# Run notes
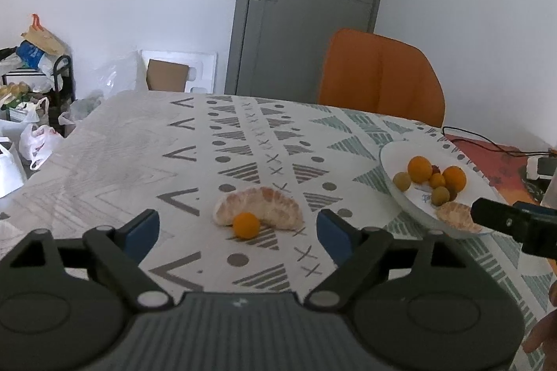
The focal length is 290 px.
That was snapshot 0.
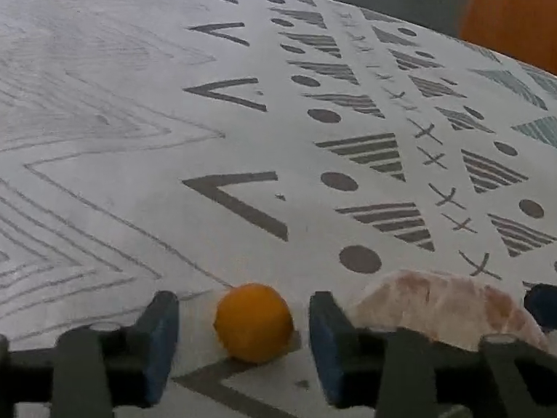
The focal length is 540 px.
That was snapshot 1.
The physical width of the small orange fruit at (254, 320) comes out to 24 millimeters.
